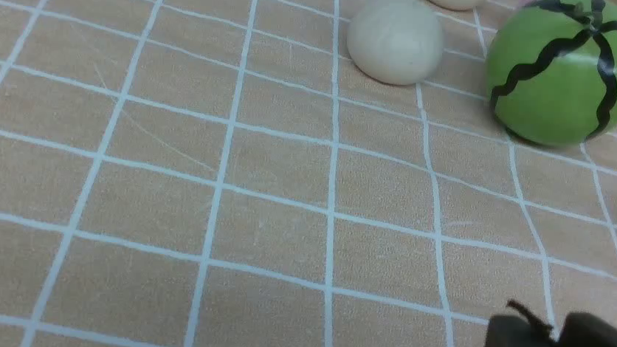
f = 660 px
Question: please estimate depth for point <143, 81>
A: 76 mm
B: 151 mm
C: 297 mm
D: 39 mm
Answer: C: 297 mm

Question: Are the camera and point <285, 7> separated by more than 200 mm?
A: Yes
B: No
Answer: A: Yes

Question: Checking: how far is point <533, 342> from my camera right now?
A: 47 mm
B: 226 mm
C: 103 mm
D: 21 mm
Answer: C: 103 mm

Question: Say the depth of point <176, 181>.
A: 1166 mm
B: 125 mm
C: 262 mm
D: 553 mm
Answer: C: 262 mm

Question: Depth to point <612, 61>, please.
A: 486 mm
B: 197 mm
C: 309 mm
D: 125 mm
Answer: C: 309 mm

Question: Estimate the distance between the camera and point <165, 57>.
A: 903 mm
B: 532 mm
C: 314 mm
D: 1531 mm
Answer: C: 314 mm

Question: What's the camera's distance to point <373, 23>?
A: 1368 mm
B: 687 mm
C: 345 mm
Answer: C: 345 mm

